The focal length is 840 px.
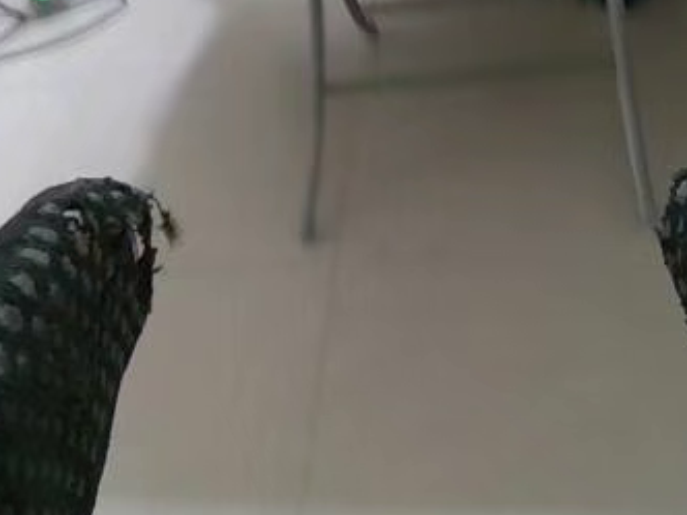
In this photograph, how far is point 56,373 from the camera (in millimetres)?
74

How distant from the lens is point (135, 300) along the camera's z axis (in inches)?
3.72

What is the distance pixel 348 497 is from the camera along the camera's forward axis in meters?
0.867

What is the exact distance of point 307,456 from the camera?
90.4cm

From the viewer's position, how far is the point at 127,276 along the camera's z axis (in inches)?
3.60

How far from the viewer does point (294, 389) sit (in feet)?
3.136

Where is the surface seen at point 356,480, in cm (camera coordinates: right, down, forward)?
(1.4, 22.8, 87.7)

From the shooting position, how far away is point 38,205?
0.084 meters

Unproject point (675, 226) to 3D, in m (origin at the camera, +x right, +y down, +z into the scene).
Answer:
(0.038, -0.004, 0.096)

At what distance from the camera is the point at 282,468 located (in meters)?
0.902

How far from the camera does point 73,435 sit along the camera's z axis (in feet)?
0.249

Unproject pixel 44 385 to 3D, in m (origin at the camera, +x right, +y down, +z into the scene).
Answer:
(-0.025, 0.011, 0.071)
